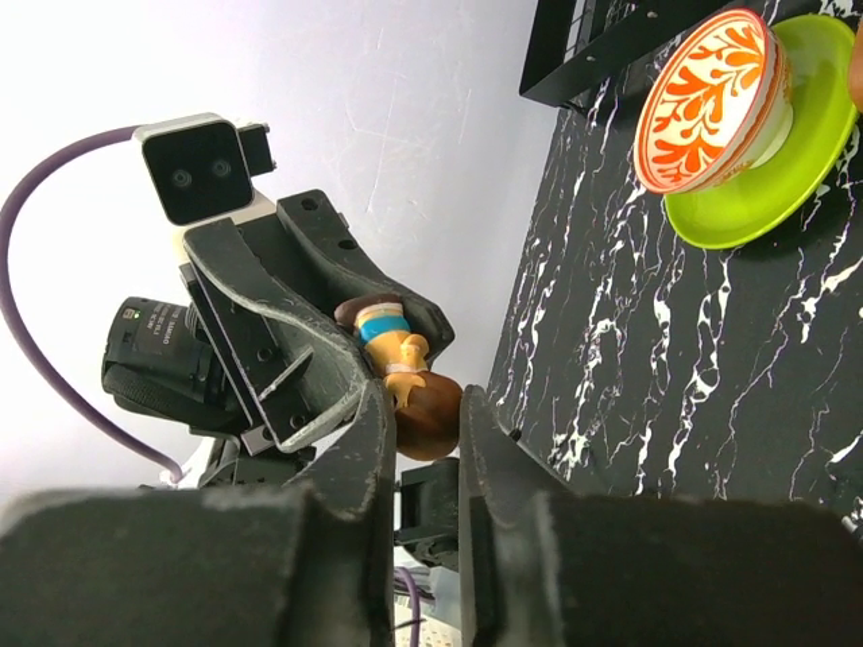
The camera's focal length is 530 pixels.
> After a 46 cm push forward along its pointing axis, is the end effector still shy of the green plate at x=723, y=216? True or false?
false
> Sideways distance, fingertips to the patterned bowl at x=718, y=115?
20.3 cm to the right
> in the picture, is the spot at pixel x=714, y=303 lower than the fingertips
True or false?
false
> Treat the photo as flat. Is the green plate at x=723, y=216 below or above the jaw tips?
above
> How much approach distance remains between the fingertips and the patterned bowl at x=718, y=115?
about 27.4 cm
